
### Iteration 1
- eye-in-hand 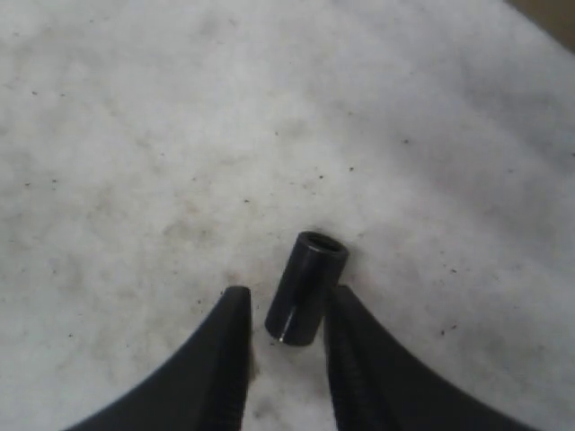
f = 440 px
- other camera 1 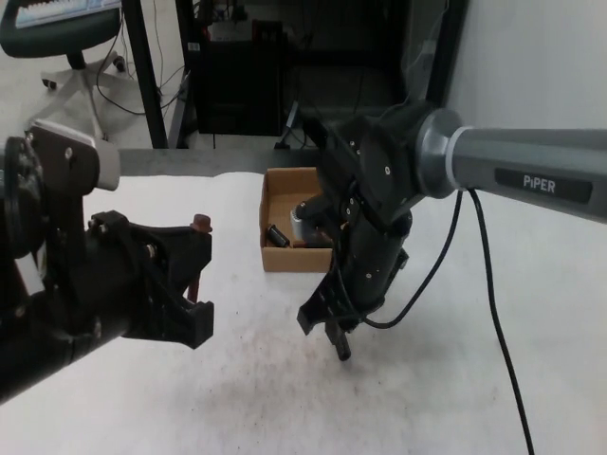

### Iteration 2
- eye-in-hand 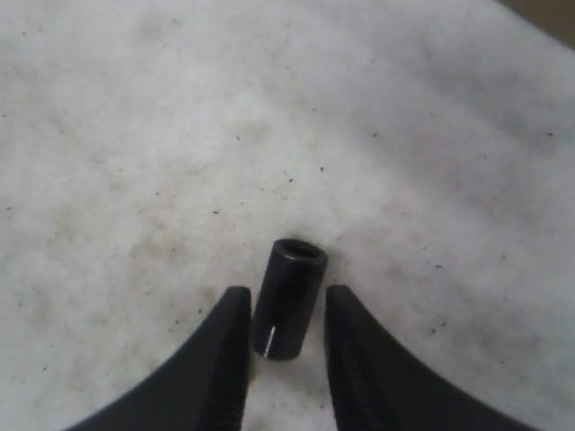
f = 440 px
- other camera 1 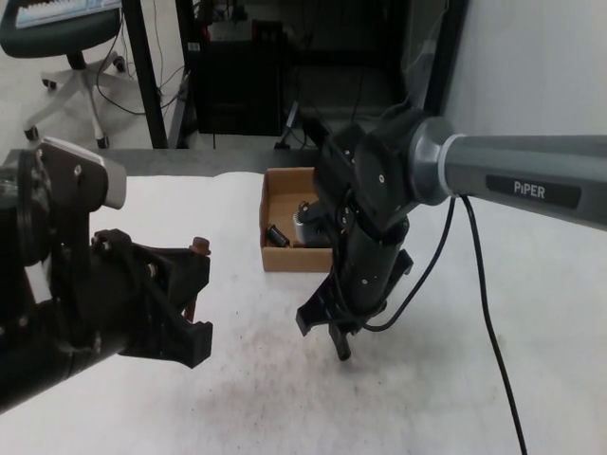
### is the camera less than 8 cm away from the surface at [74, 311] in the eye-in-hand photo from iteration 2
no

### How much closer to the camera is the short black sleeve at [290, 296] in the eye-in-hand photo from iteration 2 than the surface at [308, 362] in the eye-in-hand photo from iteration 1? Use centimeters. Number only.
2.7

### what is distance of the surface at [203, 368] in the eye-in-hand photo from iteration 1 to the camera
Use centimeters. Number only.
7.7

